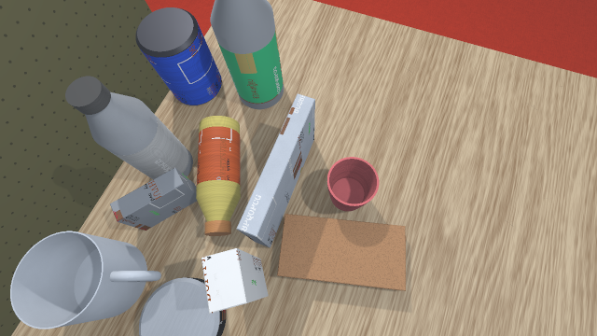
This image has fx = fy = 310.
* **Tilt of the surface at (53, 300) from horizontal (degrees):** 90°
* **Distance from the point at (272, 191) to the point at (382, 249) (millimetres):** 148 mm
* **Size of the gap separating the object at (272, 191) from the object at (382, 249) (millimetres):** 4 mm
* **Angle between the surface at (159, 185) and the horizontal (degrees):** 0°
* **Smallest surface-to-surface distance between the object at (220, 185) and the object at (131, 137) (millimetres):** 17 mm
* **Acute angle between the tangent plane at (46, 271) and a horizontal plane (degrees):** 90°
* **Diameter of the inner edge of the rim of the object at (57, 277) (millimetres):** 84 mm
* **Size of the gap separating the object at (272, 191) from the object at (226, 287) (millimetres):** 16 mm
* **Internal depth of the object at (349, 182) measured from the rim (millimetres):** 51 mm
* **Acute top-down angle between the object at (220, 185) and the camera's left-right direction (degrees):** 86°
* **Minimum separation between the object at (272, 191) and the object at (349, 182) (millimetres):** 38 mm
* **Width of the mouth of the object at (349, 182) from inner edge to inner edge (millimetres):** 52 mm
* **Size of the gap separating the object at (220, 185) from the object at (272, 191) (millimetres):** 25 mm
